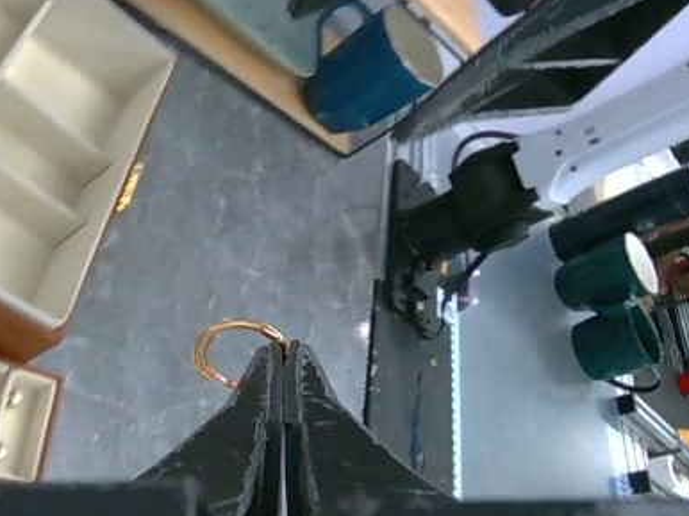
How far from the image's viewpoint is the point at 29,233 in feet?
1.290

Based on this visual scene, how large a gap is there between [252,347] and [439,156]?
450 millimetres

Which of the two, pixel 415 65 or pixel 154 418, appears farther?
pixel 415 65

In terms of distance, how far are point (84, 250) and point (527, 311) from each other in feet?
2.115

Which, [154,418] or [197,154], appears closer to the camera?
[154,418]

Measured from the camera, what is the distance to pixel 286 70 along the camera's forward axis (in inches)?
25.22

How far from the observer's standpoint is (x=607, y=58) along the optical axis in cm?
22.9

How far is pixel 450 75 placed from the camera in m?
0.203

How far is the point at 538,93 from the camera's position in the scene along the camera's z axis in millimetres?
240

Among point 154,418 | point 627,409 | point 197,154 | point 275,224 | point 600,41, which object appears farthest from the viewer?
point 627,409

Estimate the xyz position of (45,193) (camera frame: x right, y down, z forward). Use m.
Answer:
(-0.165, -0.036, 0.376)

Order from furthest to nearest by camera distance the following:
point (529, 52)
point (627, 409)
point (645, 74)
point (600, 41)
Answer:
1. point (627, 409)
2. point (645, 74)
3. point (600, 41)
4. point (529, 52)

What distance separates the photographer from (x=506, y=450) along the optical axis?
0.721 meters

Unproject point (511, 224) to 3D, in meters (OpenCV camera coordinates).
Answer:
(0.148, -0.030, 0.640)

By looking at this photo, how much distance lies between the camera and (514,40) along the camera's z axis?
19.9 centimetres

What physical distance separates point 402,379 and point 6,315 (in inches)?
15.34

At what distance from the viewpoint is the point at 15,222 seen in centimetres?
38.8

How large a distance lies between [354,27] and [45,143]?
1.061 feet

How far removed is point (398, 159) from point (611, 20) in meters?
0.563

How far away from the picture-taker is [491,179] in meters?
0.640

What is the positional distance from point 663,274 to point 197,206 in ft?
11.918

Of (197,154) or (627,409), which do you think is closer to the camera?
(197,154)

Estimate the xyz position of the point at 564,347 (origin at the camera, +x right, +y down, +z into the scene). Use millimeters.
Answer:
(286, 117, 936)
